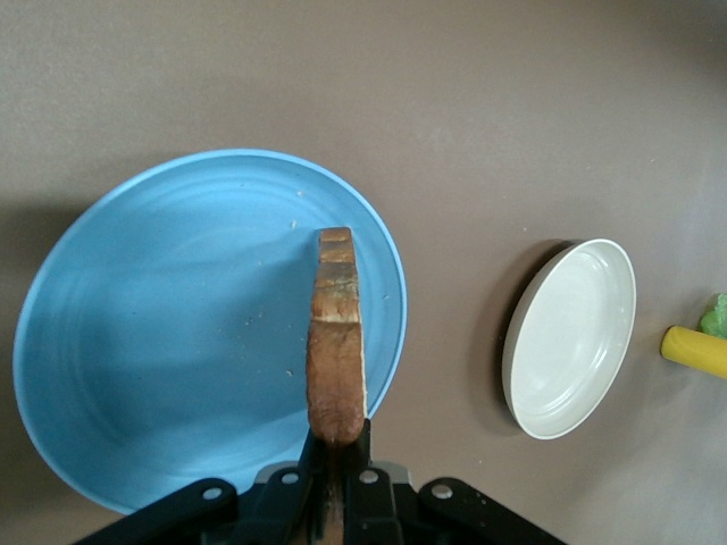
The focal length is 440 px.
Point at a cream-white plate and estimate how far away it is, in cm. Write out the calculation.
Pixel: (571, 324)
Endpoints: (535, 436), (601, 239)
Apparent size = √((601 − 535)² + (436 − 239)²) = 208 px
Actual size ≈ 20.0 cm
Distance = focal length × actual size ÷ apparent size = 440 × 20.0 ÷ 208 = 42.3 cm
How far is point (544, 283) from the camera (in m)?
0.369
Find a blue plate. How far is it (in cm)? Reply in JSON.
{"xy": [160, 354], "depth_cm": 22.7}
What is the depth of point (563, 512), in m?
0.549
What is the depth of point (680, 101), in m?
0.477
